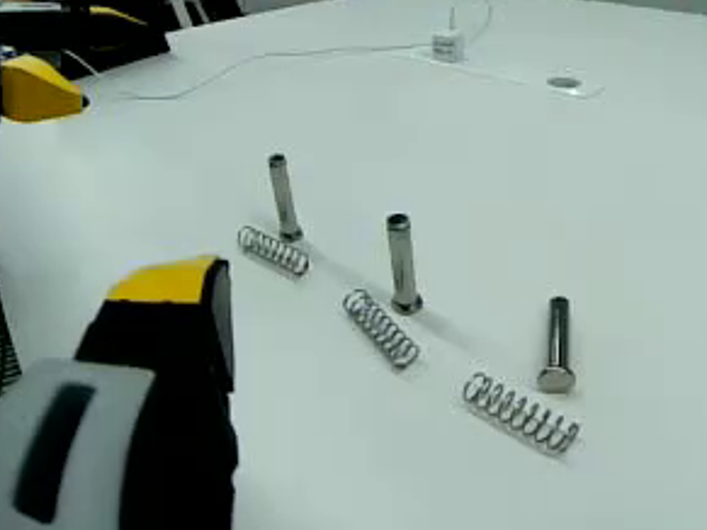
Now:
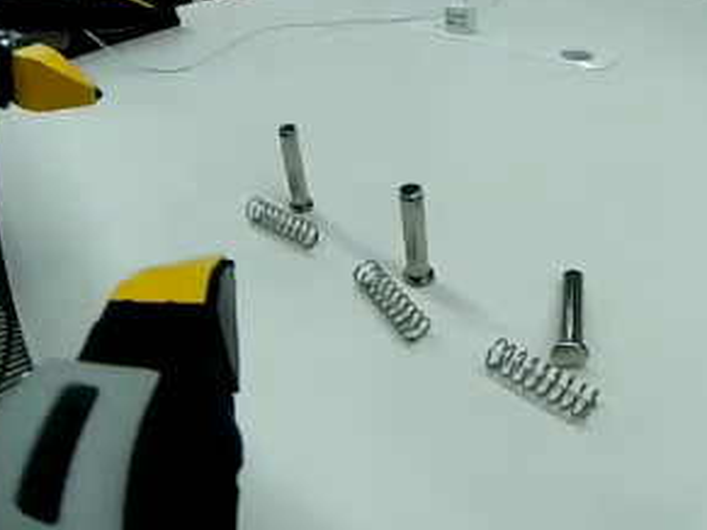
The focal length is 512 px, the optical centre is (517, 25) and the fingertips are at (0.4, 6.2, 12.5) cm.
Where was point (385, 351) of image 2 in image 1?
[373, 377]
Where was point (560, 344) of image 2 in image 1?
[546, 369]
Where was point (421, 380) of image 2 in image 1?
[408, 407]
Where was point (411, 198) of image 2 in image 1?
[399, 228]
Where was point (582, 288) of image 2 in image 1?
[568, 315]
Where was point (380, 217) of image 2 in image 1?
[368, 246]
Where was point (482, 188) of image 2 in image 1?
[469, 213]
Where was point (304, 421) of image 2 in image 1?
[295, 446]
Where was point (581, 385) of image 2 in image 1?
[558, 418]
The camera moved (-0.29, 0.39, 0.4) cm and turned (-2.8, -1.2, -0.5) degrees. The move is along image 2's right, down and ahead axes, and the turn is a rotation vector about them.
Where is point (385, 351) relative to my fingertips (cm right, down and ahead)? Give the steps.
Match in image 1: (373, 377)
Lens distortion: too large to triangulate
Depth by eye ~ 19.4 cm
Right of the camera ~ -6.0 cm
Down from the camera ~ 14.8 cm
From the fingertips = (right, down, depth) - fingertips = (-6.0, 14.8, 19.4) - (0.4, 6.2, 12.5) = (-6.4, 8.6, 6.9) cm
Between the fingers? no
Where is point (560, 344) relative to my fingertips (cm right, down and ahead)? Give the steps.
Match in image 1: (546, 369)
Lens distortion: too large to triangulate
Depth by eye ~ 19.0 cm
Right of the camera ~ 1.9 cm
Down from the camera ~ 13.7 cm
From the fingertips = (right, down, depth) - fingertips = (1.9, 13.7, 19.0) - (0.4, 6.2, 12.5) = (1.5, 7.5, 6.5) cm
Between the fingers? no
